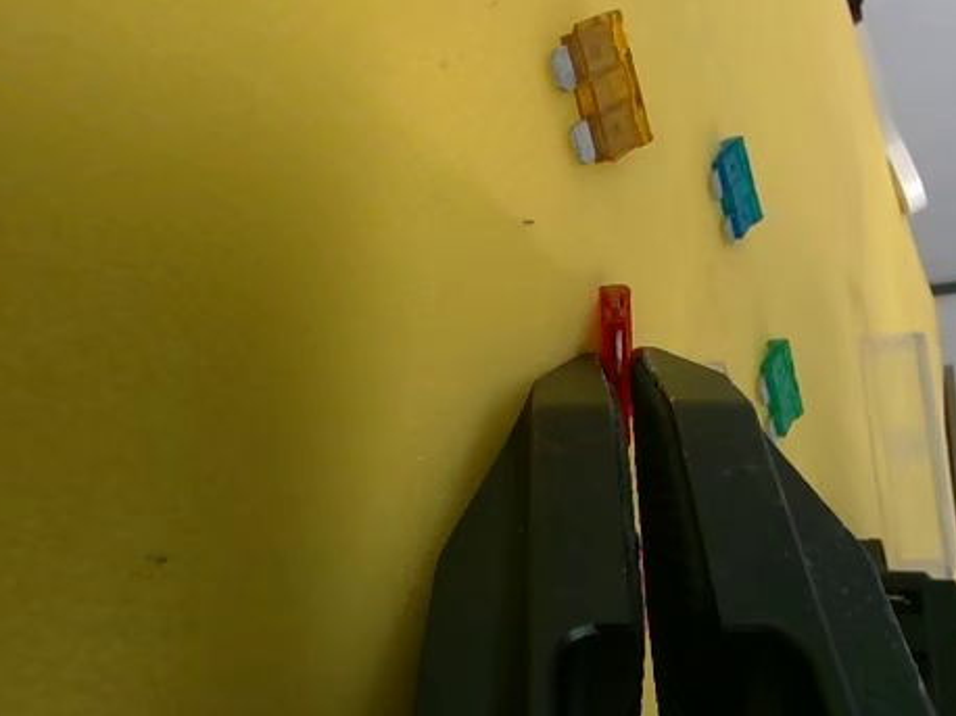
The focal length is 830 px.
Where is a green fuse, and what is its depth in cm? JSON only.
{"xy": [781, 397], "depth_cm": 18.1}
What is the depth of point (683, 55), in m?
0.161
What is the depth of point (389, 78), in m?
0.077
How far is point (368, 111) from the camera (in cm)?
7.3
